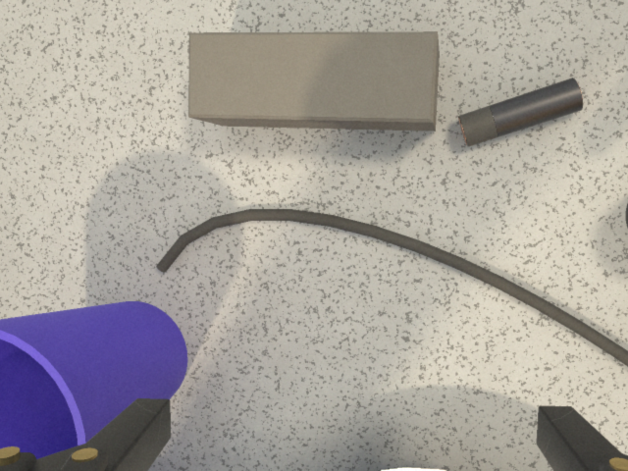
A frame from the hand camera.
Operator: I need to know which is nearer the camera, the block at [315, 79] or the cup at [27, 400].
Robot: The block
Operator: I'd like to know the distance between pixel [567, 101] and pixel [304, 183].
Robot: About 0.12 m
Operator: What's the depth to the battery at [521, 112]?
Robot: About 0.23 m
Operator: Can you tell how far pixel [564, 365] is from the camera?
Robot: About 0.25 m
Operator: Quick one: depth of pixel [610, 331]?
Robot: About 0.25 m
